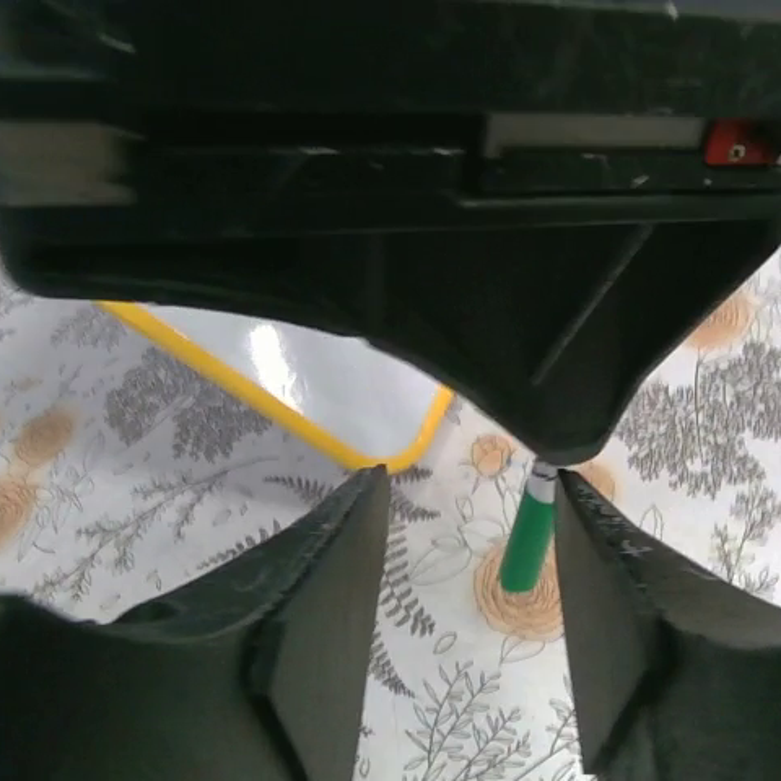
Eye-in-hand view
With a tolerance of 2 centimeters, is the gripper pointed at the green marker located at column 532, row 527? no
